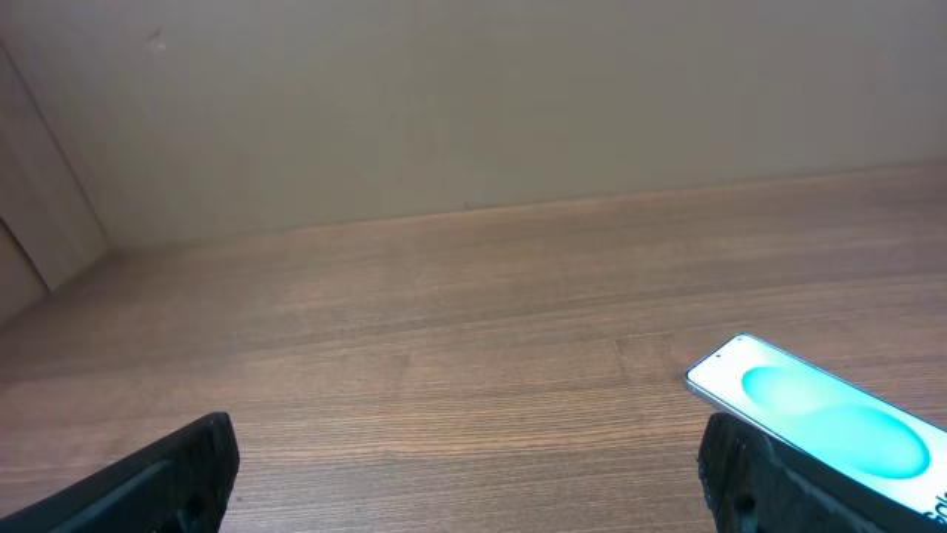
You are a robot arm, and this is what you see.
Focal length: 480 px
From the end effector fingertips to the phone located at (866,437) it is 28.4 centimetres.
